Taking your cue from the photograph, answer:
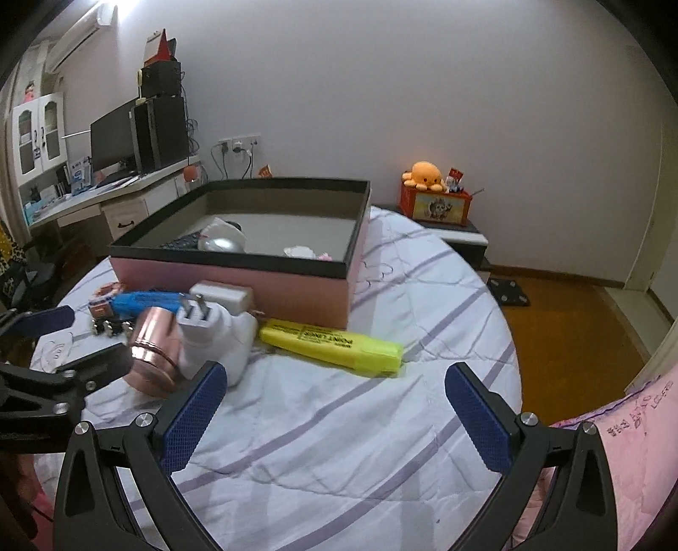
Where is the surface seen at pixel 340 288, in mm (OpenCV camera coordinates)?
(4, -1, 183)

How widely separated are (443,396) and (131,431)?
0.166 metres

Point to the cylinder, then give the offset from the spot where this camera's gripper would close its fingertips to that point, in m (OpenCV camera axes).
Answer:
[154,351], offset (-0.119, 0.004, 0.009)

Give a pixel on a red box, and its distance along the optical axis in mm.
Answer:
(434,199), 1083 mm

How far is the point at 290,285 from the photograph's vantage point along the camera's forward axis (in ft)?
0.619

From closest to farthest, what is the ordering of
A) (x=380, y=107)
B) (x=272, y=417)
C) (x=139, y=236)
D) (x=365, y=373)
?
(x=272, y=417) → (x=365, y=373) → (x=139, y=236) → (x=380, y=107)

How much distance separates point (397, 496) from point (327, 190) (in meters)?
0.371

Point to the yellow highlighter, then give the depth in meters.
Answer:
[331,339], 0.177 meters

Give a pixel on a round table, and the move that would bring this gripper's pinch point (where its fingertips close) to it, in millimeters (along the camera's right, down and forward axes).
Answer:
(339, 444), offset (2, 49, -3)

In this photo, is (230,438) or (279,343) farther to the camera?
(279,343)

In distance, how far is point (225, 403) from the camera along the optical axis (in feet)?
0.482

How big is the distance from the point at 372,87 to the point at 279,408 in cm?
133.8

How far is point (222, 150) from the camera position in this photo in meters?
1.167

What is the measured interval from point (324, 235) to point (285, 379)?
208 millimetres

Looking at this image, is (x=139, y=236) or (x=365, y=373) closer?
(x=365, y=373)

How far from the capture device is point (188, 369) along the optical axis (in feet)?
0.480

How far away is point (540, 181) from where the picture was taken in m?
1.117

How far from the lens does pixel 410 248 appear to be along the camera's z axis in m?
0.305

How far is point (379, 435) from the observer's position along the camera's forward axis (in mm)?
131

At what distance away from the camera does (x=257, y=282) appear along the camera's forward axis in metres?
0.192

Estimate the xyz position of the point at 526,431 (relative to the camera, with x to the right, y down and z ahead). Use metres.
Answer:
(0.059, 0.043, 0.055)

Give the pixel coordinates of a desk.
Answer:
(106,190)
